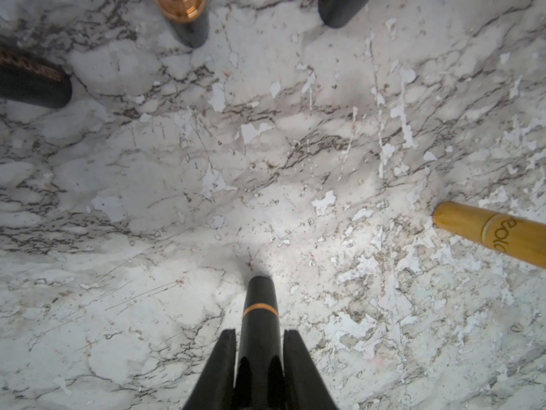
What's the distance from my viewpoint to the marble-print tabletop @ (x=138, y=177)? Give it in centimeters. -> That's 12.1 centimeters.
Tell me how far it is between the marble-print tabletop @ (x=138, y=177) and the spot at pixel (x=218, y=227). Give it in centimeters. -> Approximately 5.1 centimeters.
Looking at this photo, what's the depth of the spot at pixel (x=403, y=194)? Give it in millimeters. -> It's roughly 155 millimeters from the lens.
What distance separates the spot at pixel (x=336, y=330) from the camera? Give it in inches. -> Around 6.7 inches.
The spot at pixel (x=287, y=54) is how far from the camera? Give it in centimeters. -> The spot at pixel (x=287, y=54) sits about 12.2 centimeters away.
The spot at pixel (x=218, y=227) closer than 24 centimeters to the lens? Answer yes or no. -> Yes
